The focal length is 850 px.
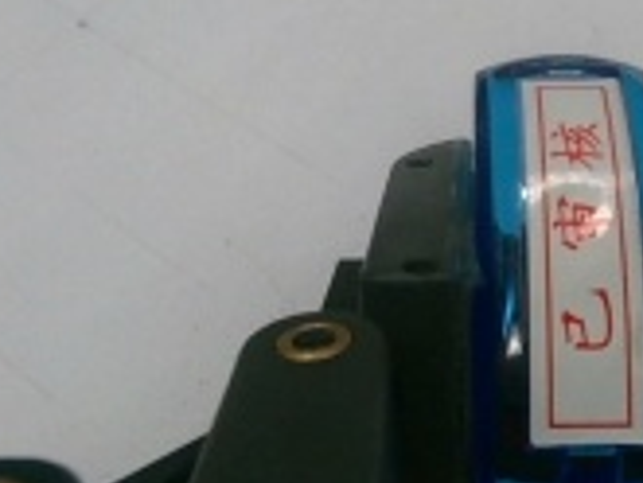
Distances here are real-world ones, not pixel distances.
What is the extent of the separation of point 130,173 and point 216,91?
2.4 cm

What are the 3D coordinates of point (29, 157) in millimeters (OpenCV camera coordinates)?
(-55, -16, 182)

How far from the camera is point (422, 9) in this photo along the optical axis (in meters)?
0.18

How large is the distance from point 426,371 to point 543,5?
12.3 cm

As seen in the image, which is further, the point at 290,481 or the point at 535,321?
the point at 535,321

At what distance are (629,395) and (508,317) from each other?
1.5 centimetres

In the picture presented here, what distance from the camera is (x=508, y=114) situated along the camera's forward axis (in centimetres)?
9.3

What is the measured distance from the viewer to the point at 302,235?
0.16 metres

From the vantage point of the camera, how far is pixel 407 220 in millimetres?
92

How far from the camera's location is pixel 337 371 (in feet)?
0.24

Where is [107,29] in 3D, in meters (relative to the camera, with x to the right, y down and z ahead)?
(-0.044, -0.045, 0.196)

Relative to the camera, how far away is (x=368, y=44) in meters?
0.18

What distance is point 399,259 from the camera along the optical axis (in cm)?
8.4

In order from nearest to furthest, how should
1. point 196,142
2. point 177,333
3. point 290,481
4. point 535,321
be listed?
point 290,481 < point 535,321 < point 177,333 < point 196,142

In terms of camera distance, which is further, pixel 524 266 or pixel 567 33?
pixel 567 33

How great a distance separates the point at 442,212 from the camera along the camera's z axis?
9.2cm

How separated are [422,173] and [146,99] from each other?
0.314 feet

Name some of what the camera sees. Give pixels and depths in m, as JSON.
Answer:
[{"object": "blue stamp", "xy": [582, 286], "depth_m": 0.084}]
